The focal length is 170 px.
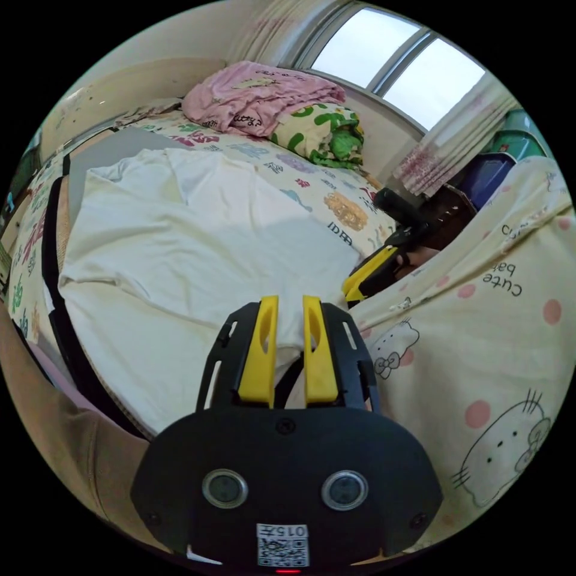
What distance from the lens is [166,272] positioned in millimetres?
220

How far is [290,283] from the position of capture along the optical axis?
296 mm

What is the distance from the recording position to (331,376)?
67 mm

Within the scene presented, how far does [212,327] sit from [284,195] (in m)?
0.379

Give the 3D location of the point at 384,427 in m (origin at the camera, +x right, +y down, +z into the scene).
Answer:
(0.033, 0.047, 0.042)

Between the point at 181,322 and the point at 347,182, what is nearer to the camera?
the point at 181,322

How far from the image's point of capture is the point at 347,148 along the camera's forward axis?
69.8cm

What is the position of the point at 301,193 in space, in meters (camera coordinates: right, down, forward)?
(0.037, -0.305, 0.461)

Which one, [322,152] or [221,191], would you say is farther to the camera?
[322,152]

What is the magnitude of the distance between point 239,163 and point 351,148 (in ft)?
2.512

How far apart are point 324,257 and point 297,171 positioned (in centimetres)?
41.7

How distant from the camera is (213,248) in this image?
0.883 ft

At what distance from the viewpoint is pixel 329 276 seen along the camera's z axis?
0.337 metres

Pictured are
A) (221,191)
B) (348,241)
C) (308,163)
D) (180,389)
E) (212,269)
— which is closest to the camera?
(180,389)

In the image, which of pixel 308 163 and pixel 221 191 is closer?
pixel 221 191

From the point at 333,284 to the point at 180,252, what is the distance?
0.290 meters

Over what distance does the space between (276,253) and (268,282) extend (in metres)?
0.068

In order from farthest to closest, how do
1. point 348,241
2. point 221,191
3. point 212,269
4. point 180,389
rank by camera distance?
point 348,241 → point 221,191 → point 212,269 → point 180,389

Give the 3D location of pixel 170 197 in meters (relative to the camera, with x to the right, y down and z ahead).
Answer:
(-0.259, -0.209, 0.275)

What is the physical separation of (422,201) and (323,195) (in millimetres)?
894

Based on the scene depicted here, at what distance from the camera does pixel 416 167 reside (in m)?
0.698

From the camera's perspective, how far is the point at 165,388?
0.161 metres

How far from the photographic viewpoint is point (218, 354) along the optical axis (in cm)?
7.5
